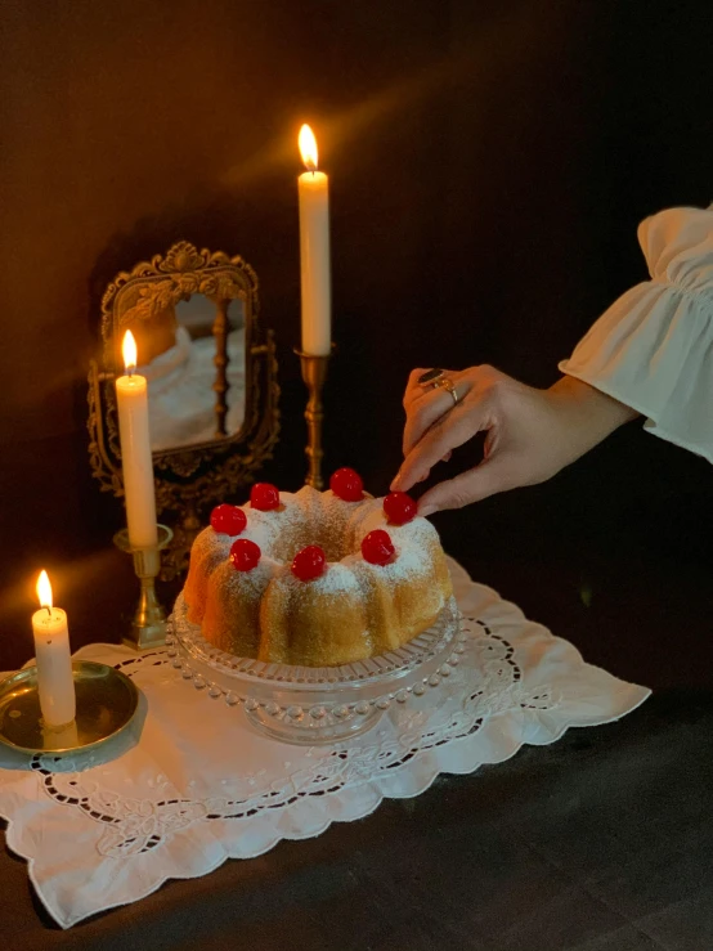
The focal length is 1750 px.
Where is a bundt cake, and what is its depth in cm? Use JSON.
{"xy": [317, 574], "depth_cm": 133.7}
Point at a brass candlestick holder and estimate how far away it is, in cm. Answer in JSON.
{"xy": [314, 412], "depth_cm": 162.2}
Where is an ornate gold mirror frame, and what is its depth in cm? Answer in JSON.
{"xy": [260, 387], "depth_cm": 164.2}
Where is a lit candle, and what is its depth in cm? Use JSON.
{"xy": [314, 251], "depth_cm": 154.4}
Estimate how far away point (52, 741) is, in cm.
136.7
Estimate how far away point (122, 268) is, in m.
1.53
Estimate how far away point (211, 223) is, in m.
1.57
